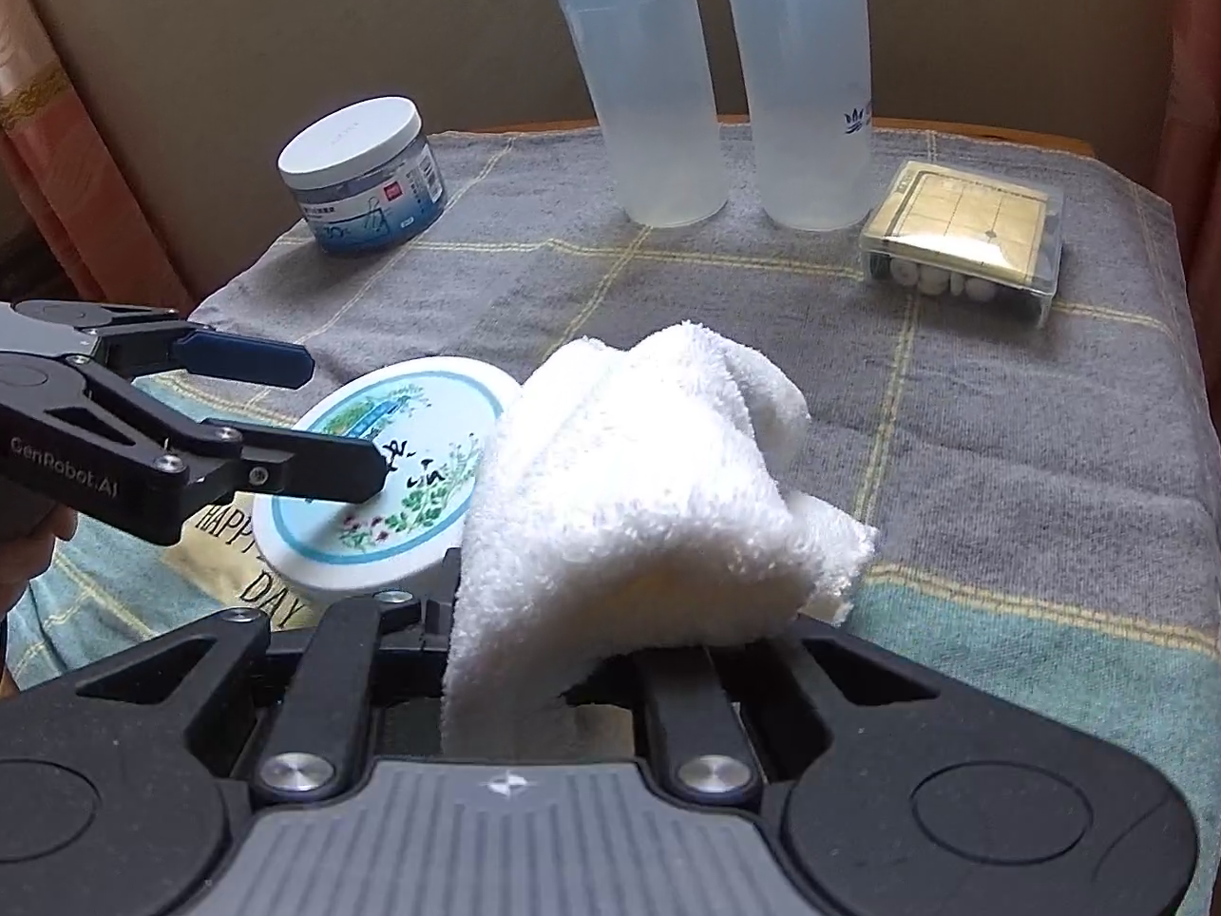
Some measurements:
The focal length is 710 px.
Question: Seen from the wrist camera, is moving the white towel at (634,512) toward the small white-lidded jar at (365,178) a move to the right or to the left?
Answer: Left

Question: Taking the white towel at (634,512) as the fixed target, in which direction, right or left, must the cloth at (1035,478) travel within the frame?
Answer: Left

Question: If the robot picked up the small white-lidded jar, which way would it have to carry it in the image to reach the cloth at (1035,478), down or up?
Answer: Down

Question: If a person carried the white towel at (634,512) to the cloth at (1035,478), would they be moving it farther from the camera or closer to the camera?
Answer: Farther

